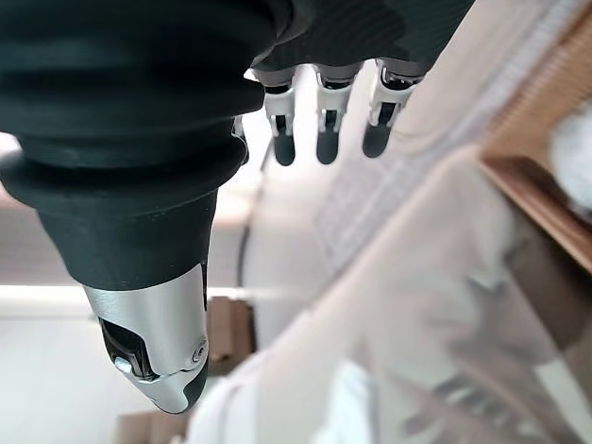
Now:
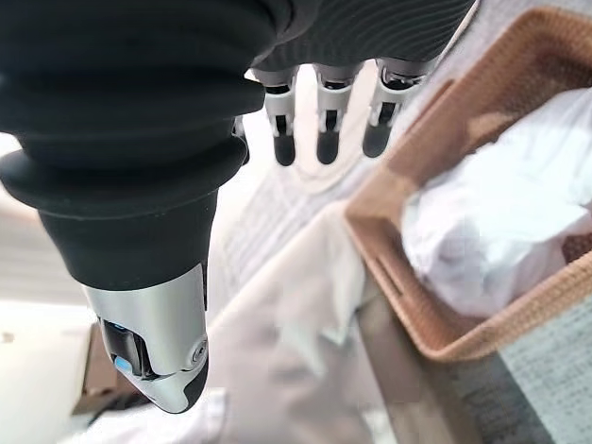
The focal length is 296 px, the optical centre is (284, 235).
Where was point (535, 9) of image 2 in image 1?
out of view
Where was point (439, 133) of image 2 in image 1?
[590, 50]
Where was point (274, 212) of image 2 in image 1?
[367, 179]
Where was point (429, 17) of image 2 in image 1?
on the gripper
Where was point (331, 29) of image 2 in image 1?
on the gripper
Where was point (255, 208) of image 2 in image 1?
[345, 178]
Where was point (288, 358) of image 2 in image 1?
[434, 303]
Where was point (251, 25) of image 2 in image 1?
on the gripper
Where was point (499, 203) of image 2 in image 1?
out of view
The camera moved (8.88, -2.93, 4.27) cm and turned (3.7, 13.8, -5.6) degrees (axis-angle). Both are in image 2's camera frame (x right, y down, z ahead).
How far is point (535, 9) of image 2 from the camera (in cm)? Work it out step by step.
Same point in image 1: out of view, so can't triangulate
Depth: about 31.9 cm
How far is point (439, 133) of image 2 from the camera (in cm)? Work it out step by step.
Same point in image 1: (590, 50)
Lens distortion: too large to triangulate
Depth: about 42.5 cm
